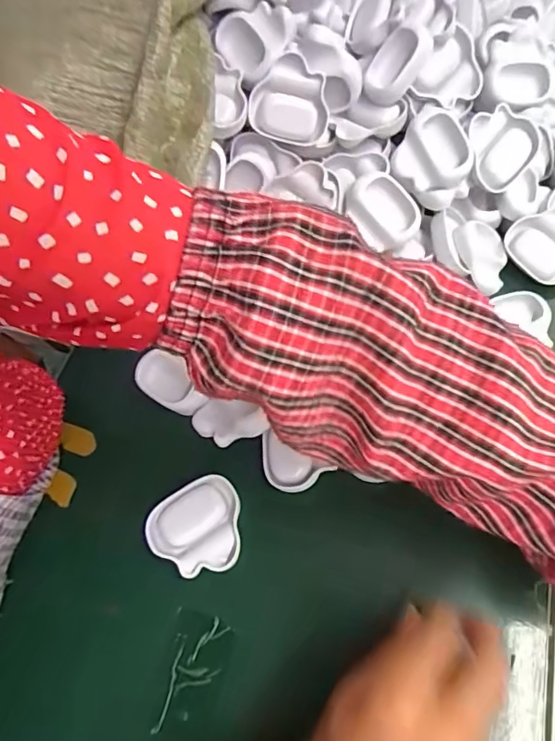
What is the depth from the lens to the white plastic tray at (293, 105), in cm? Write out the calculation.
Edges: (290, 52), (290, 145)
Physical size across the view ~ 7.6 cm
Size in the image = 145 - 52 = 93 px
Focal length ~ 490 px
Depth = focal length * physical size / size in the image = 490 * 7.6 / 93 = 40.0 cm
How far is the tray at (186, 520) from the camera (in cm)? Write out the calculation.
Edges: (193, 481), (193, 578)
Physical size across the view ~ 6.7 cm
Size in the image = 578 - 481 = 97 px
Depth = focal length * physical size / size in the image = 490 * 6.7 / 97 = 33.8 cm
